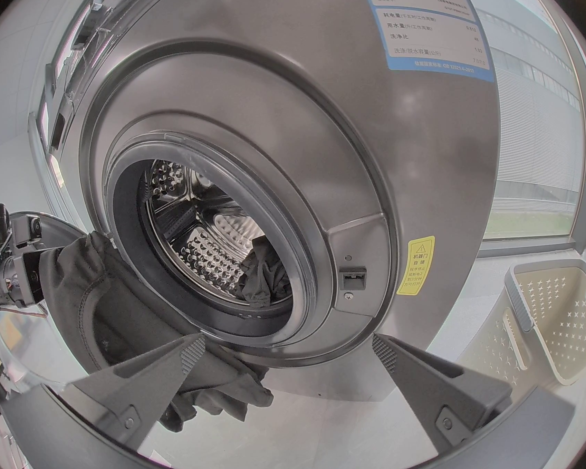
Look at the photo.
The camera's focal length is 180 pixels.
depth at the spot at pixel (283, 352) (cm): 24.6
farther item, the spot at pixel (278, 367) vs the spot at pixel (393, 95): spot at pixel (278, 367)
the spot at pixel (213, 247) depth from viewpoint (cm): 54.7
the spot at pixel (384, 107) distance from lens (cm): 7.3
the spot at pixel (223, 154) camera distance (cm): 11.3
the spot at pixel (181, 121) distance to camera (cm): 10.4
